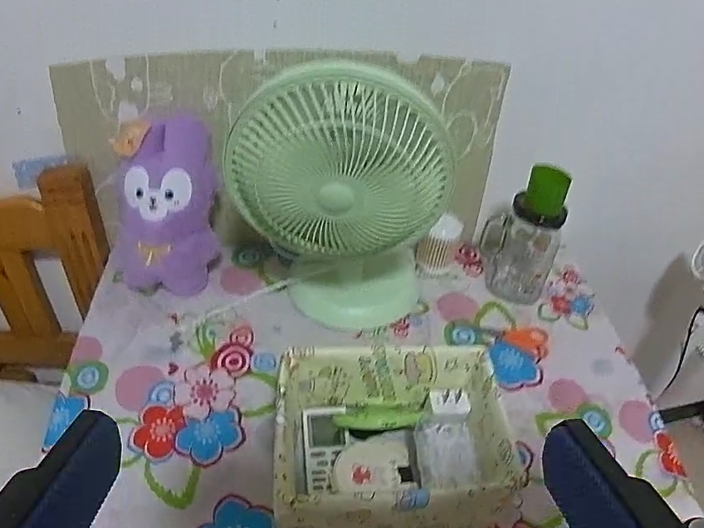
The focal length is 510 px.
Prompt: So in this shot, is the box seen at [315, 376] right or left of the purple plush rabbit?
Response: right

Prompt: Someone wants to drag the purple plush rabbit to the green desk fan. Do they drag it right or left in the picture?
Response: right

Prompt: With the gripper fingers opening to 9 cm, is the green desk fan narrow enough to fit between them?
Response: no

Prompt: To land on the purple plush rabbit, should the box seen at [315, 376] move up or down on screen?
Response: up

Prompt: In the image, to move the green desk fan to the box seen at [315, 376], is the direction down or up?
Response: down

